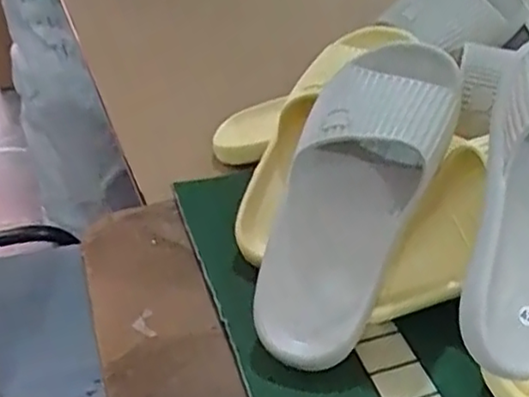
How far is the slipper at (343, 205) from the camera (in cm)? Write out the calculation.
Opposite edges: (424, 43), (278, 360)
Physical size across the line of sight ≈ 25.6 cm
Apparent size = √((424 − 278)² + (360 − 43)²) = 349 px
Focal length ≈ 670 px
Distance = focal length × physical size / apparent size = 670 × 25.6 / 349 = 49.1 cm
